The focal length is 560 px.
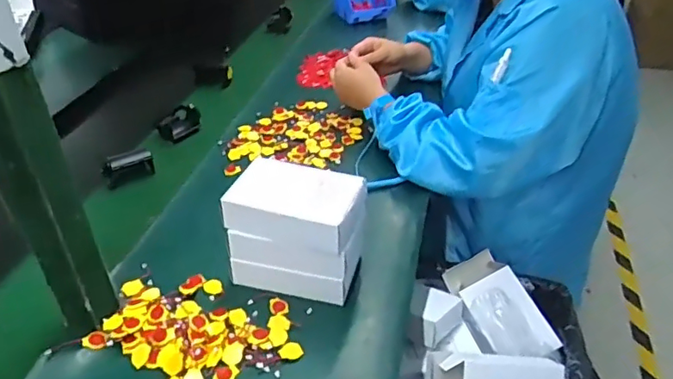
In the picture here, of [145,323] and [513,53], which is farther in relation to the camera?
[513,53]

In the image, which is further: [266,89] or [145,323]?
[266,89]

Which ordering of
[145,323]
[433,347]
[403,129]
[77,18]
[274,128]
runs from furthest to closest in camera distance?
[77,18]
[274,128]
[403,129]
[433,347]
[145,323]

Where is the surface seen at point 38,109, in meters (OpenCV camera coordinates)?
(-0.258, -0.069, 0.487)

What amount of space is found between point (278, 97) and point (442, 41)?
34.8 cm

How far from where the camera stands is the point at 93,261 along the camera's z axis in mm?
581

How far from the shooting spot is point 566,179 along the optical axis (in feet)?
3.070

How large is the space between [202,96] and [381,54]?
0.375 metres

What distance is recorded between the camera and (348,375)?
571mm

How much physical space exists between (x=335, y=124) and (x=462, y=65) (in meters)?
0.240

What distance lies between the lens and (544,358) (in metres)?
0.749

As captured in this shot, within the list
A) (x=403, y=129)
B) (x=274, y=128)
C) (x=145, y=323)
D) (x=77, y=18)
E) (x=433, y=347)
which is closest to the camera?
(x=145, y=323)

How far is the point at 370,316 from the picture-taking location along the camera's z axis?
0.635m

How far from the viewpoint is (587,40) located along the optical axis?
0.781 meters

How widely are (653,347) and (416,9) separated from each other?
1.132 meters

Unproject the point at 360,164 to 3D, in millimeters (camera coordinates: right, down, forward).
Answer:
(38, -41, 899)

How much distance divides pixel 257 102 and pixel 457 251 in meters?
0.472

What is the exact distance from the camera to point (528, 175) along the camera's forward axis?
90.8 centimetres

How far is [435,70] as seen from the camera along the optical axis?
112.7 centimetres

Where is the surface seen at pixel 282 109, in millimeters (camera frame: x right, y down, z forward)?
(-99, -147, 1041)

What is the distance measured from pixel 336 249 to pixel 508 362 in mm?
319

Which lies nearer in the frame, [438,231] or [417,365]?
[417,365]

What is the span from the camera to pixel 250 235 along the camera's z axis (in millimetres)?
626
